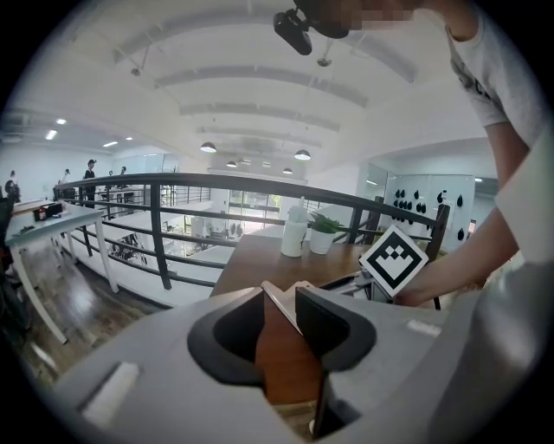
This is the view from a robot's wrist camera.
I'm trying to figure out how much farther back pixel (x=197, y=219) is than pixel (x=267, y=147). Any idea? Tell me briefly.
That's about 0.80 m.

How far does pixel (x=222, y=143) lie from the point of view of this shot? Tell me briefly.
Roughly 5.01 m.

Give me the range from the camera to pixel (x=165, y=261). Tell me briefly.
Pixel (x=165, y=261) sits about 0.78 m away.

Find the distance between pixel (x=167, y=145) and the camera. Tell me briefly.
3.05 m.

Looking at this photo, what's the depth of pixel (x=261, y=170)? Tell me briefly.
It's about 6.03 m away.

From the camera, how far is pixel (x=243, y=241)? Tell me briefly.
The depth is 0.54 m.

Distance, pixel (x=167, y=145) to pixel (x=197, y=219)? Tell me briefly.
That's roughly 3.73 m.

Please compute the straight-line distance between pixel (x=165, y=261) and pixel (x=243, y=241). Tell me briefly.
They're about 0.76 m apart.

